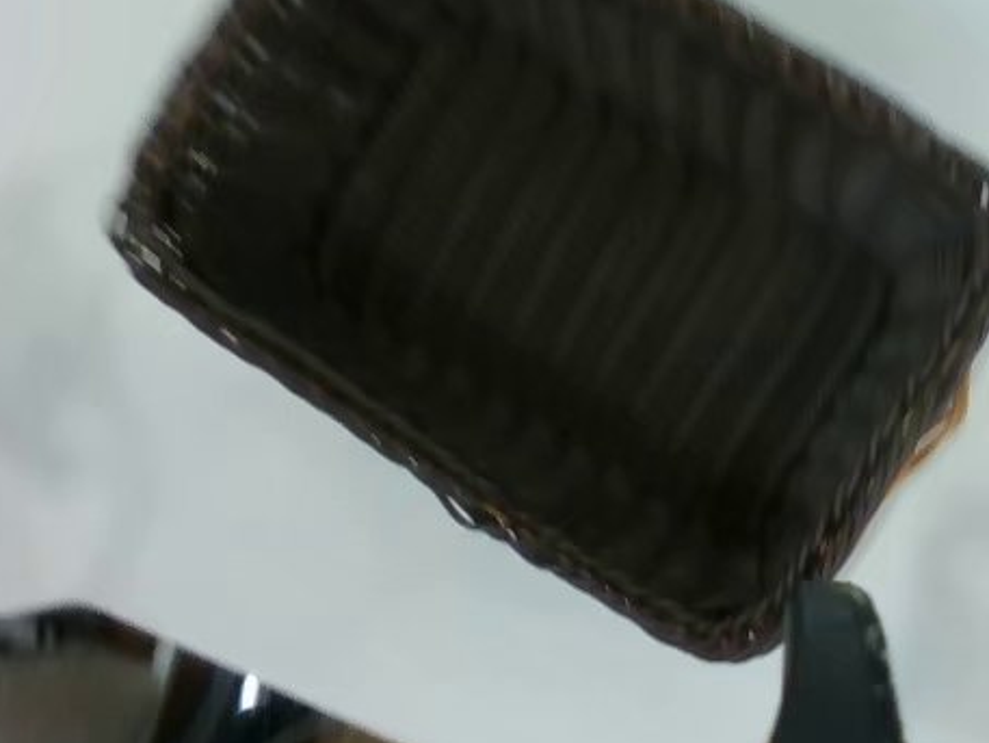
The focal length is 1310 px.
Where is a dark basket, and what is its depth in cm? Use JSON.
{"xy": [578, 241], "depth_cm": 59.3}
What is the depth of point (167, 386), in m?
0.64
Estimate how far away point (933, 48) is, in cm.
58.9
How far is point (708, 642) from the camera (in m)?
0.47
